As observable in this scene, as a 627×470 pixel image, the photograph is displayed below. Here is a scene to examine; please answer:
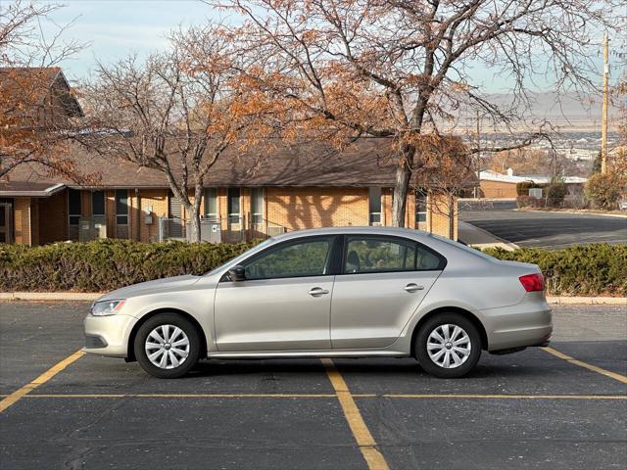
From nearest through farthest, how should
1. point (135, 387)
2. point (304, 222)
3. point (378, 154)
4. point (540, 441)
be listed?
point (540, 441) < point (135, 387) < point (378, 154) < point (304, 222)

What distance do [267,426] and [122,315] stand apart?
2.58 meters

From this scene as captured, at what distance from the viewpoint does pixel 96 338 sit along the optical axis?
889 centimetres

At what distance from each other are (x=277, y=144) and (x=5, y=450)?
979 inches

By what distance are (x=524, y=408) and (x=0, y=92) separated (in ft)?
49.0

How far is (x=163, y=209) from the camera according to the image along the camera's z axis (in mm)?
35188

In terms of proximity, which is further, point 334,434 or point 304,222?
point 304,222

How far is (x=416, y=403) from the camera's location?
7625 mm

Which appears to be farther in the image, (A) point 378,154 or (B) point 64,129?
(A) point 378,154

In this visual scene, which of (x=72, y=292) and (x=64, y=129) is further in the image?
(x=64, y=129)

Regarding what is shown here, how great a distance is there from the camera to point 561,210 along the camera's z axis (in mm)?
66688

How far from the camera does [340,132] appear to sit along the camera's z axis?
64.1 ft

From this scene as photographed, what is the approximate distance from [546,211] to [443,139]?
47.8 meters

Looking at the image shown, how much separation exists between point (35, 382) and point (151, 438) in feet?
8.82

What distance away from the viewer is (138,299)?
873 cm

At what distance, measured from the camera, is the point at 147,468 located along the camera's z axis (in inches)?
225

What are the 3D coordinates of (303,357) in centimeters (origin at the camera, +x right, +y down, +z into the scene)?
(-10, 125, 869)

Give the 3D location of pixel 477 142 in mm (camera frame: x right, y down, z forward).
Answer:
(4117, -2323, 21406)

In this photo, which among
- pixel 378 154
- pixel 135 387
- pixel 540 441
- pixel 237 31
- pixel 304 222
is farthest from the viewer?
pixel 304 222

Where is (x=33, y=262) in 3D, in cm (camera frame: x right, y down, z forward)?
(-543, 54, 1656)

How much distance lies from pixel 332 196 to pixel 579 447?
2839 centimetres

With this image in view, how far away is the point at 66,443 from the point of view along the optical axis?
20.8 feet

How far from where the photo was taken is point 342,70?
60.4ft
